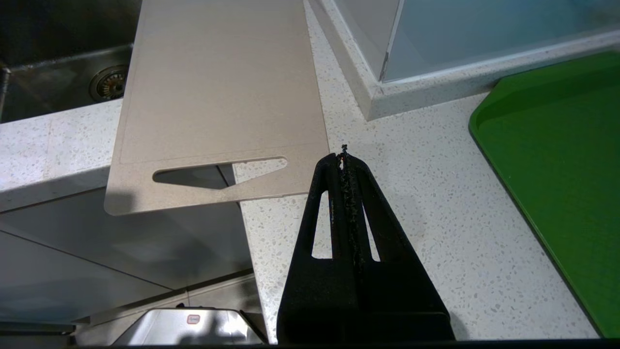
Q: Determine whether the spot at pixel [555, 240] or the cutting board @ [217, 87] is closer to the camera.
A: The spot at pixel [555, 240]
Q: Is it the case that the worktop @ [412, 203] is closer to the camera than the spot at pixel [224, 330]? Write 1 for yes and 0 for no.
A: 1
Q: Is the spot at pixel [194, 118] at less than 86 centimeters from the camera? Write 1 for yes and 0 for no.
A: 1
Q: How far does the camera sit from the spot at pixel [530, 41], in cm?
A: Approximately 35.9 centimeters
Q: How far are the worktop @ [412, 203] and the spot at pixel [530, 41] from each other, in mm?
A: Approximately 240 millimeters
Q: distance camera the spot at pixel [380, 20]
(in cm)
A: Approximately 30.0 centimeters
